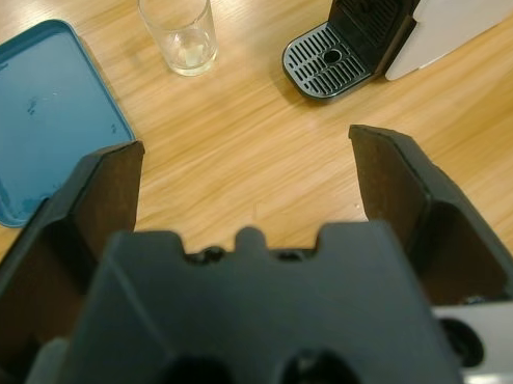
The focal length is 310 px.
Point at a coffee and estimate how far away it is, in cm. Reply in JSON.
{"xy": [188, 58], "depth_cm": 34.9}
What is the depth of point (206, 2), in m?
0.332
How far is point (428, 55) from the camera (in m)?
0.332
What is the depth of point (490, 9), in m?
0.303
